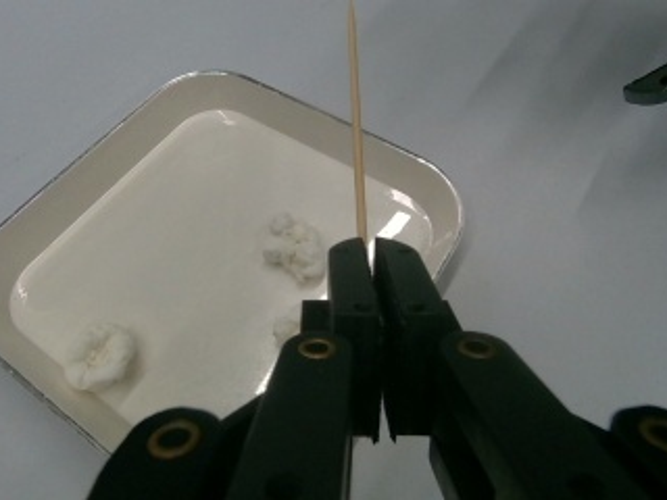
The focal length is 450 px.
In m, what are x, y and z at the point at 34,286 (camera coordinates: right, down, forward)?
(-0.120, 0.015, 0.176)

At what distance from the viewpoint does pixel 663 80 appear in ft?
0.534

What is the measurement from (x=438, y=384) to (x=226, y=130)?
0.582ft

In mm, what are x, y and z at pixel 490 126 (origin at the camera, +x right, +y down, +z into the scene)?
(76, -60, 220)

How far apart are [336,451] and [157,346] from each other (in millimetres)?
131

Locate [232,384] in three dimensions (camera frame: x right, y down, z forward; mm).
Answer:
(-36, 47, 158)

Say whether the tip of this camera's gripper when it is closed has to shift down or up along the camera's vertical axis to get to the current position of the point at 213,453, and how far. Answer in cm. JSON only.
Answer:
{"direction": "down", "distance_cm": 1.7}

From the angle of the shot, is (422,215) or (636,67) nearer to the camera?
(422,215)

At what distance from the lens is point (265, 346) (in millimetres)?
165

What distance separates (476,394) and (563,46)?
251 mm

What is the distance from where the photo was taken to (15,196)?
20.0 cm

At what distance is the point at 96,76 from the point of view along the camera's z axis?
0.239m

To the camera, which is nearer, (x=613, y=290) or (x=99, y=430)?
(x=99, y=430)

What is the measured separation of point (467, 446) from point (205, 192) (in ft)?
0.531

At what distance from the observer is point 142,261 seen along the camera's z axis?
7.15 inches

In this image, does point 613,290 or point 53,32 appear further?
point 53,32

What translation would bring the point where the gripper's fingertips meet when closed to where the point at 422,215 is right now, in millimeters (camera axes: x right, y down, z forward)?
(31, -22, 78)

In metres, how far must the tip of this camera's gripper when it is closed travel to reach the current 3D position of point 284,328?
0.058

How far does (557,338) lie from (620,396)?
2.7cm

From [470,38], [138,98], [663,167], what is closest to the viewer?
[663,167]

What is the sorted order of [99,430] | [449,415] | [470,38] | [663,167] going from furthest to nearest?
1. [470,38]
2. [663,167]
3. [99,430]
4. [449,415]

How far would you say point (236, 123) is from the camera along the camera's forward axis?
0.714 feet

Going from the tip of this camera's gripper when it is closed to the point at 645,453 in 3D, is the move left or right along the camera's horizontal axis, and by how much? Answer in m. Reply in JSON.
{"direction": "right", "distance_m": 0.031}

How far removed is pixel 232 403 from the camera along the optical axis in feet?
0.508

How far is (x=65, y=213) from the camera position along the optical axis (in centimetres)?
18.6

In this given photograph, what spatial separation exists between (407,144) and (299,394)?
174 millimetres

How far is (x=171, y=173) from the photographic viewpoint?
0.203m
